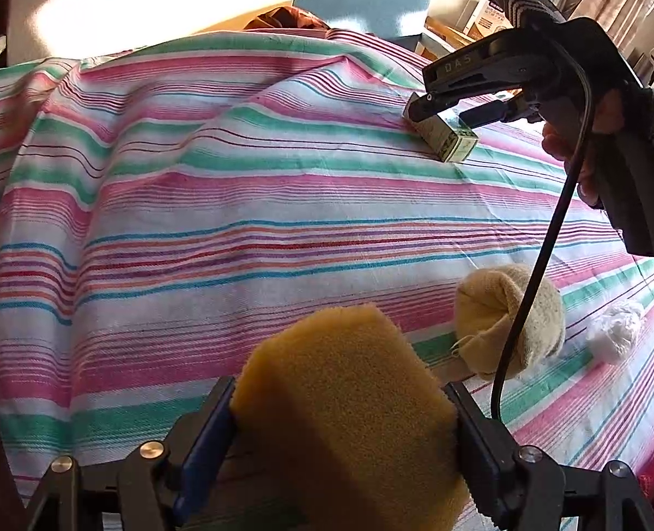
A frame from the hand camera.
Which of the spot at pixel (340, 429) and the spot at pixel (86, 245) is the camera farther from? the spot at pixel (86, 245)
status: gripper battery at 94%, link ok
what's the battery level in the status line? 94%
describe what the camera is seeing A gripper is around a yellow sponge over a striped cloth with a small box, a rolled beige cloth and a white fluffy ball on it, while a hand holds a black device at the upper right.
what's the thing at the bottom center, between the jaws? a yellow sponge
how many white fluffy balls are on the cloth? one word One
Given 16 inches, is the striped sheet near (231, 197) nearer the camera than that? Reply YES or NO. YES
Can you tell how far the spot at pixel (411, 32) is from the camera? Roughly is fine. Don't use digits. thirty inches
